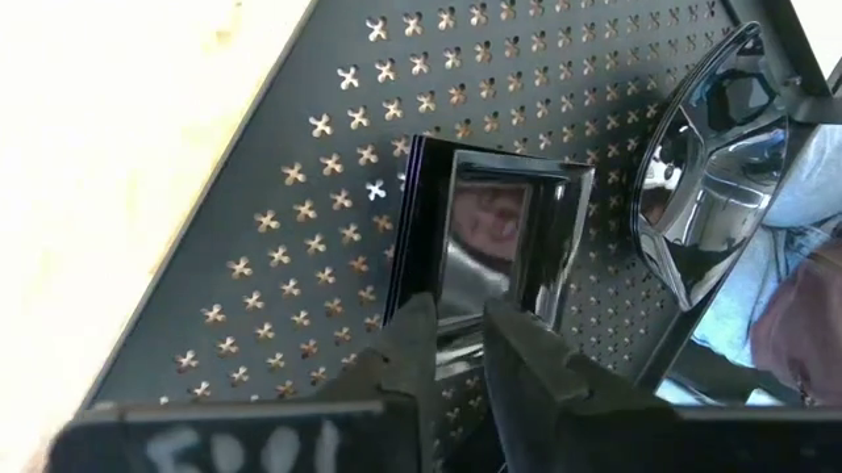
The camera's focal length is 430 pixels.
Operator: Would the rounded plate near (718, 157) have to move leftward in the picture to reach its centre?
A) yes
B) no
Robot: A
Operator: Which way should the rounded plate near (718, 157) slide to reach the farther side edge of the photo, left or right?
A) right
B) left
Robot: B
